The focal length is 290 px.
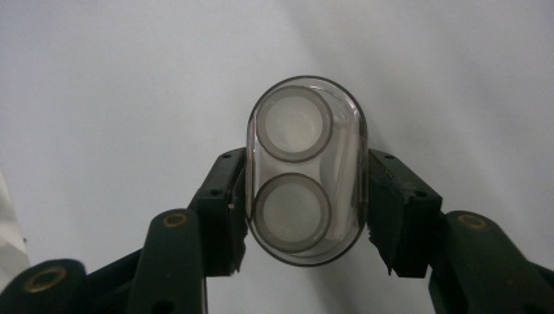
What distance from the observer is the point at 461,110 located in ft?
0.467

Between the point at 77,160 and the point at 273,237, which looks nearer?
the point at 273,237

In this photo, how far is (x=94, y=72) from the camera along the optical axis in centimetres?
16.8

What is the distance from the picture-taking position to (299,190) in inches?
3.13

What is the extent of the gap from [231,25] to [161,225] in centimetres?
13.2

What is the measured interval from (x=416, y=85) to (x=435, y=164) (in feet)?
0.136

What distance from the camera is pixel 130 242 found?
0.152m

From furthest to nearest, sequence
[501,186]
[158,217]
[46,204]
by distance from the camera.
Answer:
[46,204] > [501,186] > [158,217]

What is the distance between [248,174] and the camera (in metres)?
0.089

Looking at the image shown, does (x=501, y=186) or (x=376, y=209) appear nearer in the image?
(x=376, y=209)

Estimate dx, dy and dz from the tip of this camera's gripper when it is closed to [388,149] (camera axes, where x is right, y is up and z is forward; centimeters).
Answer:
(4.8, 1.0, 3.1)

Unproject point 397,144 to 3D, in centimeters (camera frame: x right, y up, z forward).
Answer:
(6.1, 0.6, 14.4)

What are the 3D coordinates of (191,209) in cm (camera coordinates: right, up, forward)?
(-2.2, -1.4, 7.4)

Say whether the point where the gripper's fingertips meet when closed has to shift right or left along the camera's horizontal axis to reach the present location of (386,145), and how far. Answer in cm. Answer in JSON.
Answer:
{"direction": "right", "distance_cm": 4.7}

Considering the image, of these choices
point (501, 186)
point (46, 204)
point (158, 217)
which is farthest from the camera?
point (46, 204)

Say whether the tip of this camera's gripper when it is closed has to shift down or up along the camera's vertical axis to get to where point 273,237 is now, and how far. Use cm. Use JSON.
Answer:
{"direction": "down", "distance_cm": 1.7}

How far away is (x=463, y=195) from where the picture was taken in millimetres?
137

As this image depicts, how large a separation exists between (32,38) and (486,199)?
0.895 feet

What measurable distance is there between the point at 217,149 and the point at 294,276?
0.250 feet

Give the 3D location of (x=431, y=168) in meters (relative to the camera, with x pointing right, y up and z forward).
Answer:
(0.077, -0.006, 0.140)

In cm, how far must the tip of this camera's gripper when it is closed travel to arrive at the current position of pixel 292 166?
3.3

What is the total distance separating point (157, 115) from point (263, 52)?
69 mm

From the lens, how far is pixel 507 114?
140 mm

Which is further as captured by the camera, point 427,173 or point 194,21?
point 194,21

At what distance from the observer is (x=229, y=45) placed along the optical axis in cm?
16.1

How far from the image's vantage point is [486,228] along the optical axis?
6.5 cm

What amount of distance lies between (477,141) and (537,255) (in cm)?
5.7
